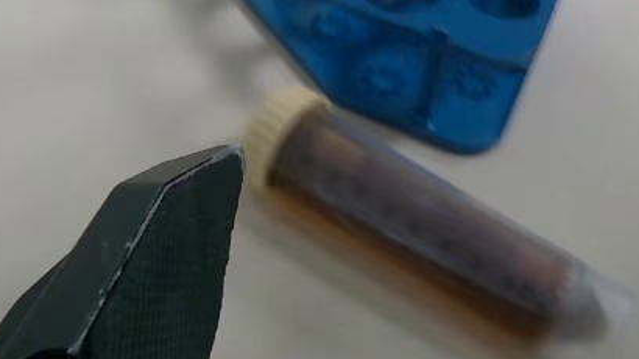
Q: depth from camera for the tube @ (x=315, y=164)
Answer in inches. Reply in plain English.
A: The range from the camera to the tube @ (x=315, y=164) is 7 in.
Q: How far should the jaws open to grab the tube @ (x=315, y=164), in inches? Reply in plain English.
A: The tube @ (x=315, y=164) is approximately 1 in in width.
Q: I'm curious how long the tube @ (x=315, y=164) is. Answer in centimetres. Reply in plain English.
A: From one end to the other, the tube @ (x=315, y=164) is roughly 12 cm.
